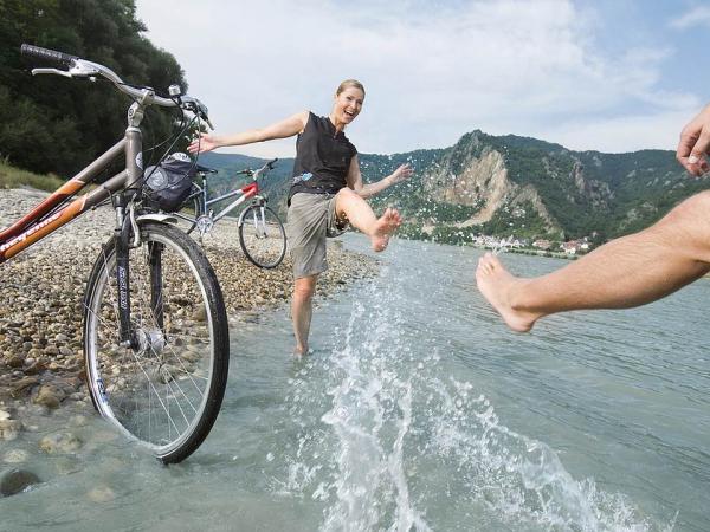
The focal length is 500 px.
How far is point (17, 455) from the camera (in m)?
2.463
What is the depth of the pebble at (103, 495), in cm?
223.6
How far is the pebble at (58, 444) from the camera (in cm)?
263.5
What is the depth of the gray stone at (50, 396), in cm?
309.8
